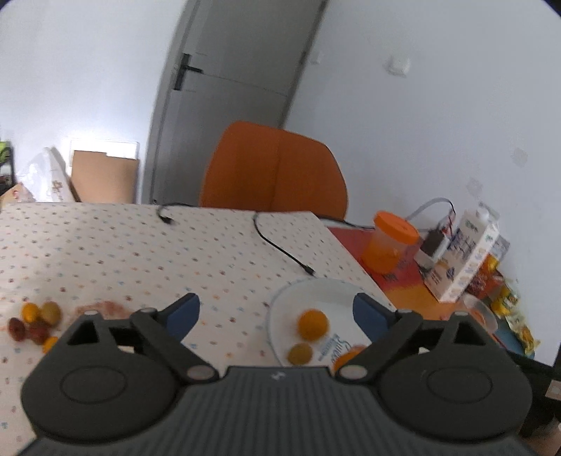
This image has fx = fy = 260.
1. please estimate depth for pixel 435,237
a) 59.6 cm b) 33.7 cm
a) 59.6 cm
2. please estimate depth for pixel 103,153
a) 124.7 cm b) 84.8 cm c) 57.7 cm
a) 124.7 cm
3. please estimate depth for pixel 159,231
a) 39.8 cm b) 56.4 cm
a) 39.8 cm
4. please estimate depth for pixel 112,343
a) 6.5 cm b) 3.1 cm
a) 6.5 cm
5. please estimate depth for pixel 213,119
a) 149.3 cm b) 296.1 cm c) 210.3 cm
a) 149.3 cm
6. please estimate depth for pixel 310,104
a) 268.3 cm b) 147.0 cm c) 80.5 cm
b) 147.0 cm
